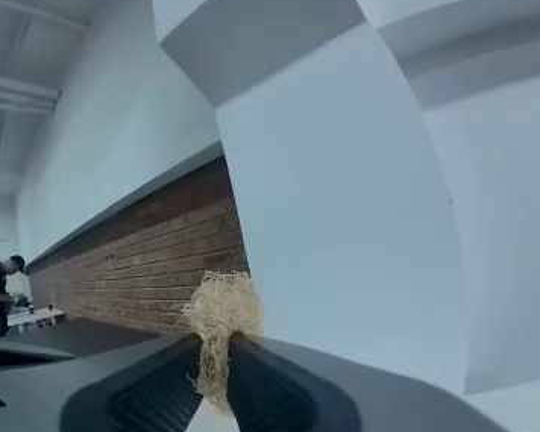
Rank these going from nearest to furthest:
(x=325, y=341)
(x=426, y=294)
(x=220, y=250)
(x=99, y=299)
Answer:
1. (x=426, y=294)
2. (x=325, y=341)
3. (x=220, y=250)
4. (x=99, y=299)

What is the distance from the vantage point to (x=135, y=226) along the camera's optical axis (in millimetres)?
992

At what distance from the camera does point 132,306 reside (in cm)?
102.1

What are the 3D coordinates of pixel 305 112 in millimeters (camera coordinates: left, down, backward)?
(-75, -202, -440)

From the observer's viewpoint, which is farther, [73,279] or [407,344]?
[73,279]

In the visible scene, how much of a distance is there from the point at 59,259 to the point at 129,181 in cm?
169.4

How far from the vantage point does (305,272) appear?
450 mm

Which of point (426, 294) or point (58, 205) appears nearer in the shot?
point (426, 294)

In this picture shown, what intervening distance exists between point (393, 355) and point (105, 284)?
1476mm

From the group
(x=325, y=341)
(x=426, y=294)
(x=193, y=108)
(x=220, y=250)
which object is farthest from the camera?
(x=220, y=250)

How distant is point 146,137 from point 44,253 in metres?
2.128

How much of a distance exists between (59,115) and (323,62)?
202.3 centimetres

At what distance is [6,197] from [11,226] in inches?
21.17

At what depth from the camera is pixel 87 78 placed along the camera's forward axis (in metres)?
1.036

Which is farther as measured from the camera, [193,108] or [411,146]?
[193,108]

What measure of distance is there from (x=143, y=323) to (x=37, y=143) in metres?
2.419

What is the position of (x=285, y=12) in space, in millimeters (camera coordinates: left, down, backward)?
(-49, -393, -370)

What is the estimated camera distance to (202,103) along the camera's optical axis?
2.038 ft

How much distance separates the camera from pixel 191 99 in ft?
2.100

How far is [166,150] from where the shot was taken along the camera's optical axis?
0.695 metres

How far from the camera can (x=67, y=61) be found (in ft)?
4.228

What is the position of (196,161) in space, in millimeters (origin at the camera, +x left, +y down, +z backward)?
(231, -178, -697)

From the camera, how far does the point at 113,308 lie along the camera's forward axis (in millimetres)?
1116
